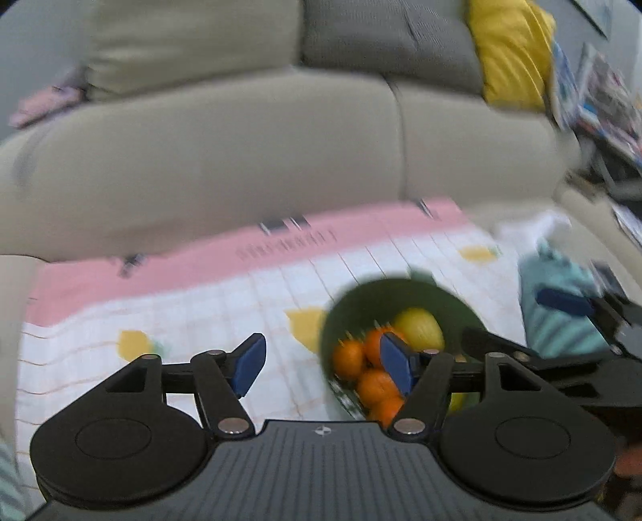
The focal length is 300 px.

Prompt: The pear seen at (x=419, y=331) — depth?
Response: 31.3 cm or so.

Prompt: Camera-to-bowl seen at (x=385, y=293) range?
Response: About 35.0 cm from the camera.

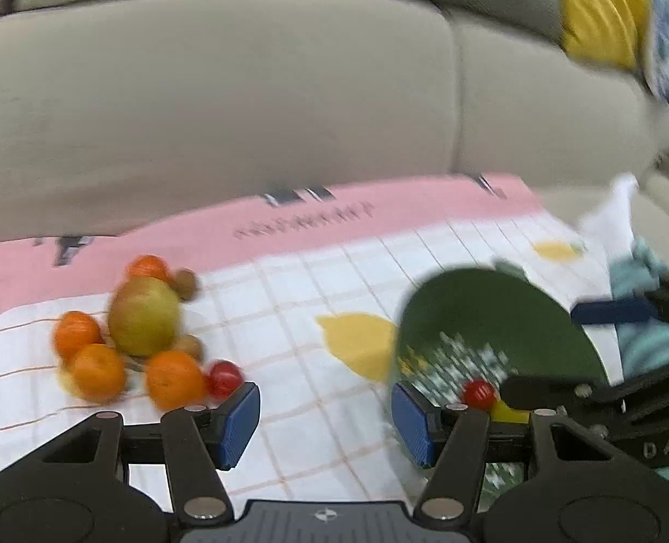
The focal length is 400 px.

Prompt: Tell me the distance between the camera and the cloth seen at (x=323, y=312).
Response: Close to 37.0 cm.

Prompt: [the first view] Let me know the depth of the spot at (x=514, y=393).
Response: Estimated at 6.3 cm.

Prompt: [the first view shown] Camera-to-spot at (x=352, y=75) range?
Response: Estimated at 52.7 cm.

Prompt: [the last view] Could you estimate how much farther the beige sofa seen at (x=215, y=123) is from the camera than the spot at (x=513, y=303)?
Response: It's 10.3 cm deeper.

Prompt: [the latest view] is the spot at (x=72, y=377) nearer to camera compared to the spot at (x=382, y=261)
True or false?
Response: True.

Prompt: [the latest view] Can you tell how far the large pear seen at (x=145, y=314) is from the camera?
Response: Depth: 28.2 cm.

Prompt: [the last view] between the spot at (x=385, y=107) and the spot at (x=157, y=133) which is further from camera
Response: The farther one is the spot at (x=385, y=107).

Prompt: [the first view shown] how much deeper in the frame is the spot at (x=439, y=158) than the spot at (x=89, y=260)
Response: It's 17.9 cm farther away.

